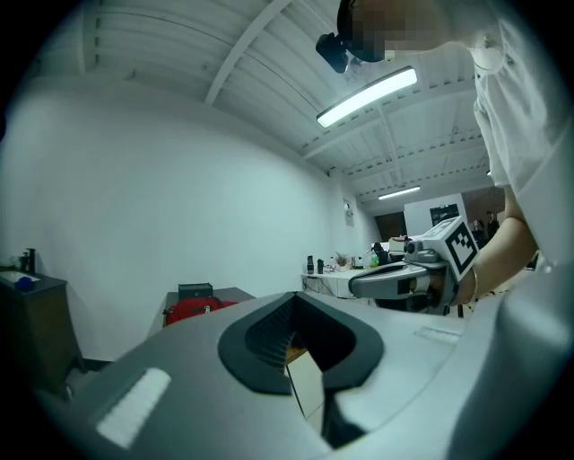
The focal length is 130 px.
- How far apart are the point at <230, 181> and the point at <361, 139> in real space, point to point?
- 2.31m.
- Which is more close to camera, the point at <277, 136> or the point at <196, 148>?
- The point at <196, 148>.
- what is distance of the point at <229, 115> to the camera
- 1.35m.
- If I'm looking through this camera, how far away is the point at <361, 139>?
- 1.99m.
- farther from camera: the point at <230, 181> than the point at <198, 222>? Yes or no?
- Yes.
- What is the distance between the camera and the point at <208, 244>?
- 1.08m.
